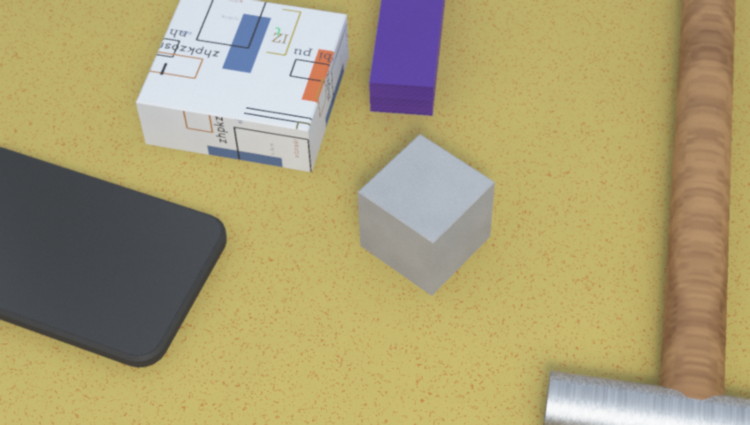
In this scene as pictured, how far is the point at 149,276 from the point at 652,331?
210mm

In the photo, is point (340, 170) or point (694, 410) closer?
point (694, 410)

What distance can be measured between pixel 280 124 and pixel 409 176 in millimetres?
67

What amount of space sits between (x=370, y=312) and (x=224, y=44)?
0.144 m

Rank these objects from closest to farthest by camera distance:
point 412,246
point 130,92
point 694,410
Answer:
point 694,410
point 412,246
point 130,92

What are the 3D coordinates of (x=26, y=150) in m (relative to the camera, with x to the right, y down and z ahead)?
(-0.159, -0.028, 0.626)

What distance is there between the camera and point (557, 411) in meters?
0.516

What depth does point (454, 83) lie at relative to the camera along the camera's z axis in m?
0.645

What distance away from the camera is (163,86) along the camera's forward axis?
0.607 metres

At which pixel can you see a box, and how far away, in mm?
(245, 81), 608 mm

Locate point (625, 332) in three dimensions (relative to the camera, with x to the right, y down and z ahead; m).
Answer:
(0.103, 0.049, 0.564)

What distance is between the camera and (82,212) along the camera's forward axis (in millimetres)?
594

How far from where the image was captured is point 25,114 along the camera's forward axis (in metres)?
0.639

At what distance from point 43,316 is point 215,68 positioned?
5.29 inches

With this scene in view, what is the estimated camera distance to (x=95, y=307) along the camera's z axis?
566 mm

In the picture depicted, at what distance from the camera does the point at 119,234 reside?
1.927ft

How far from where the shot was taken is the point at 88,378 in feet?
1.823

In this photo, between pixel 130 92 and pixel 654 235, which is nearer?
pixel 654 235
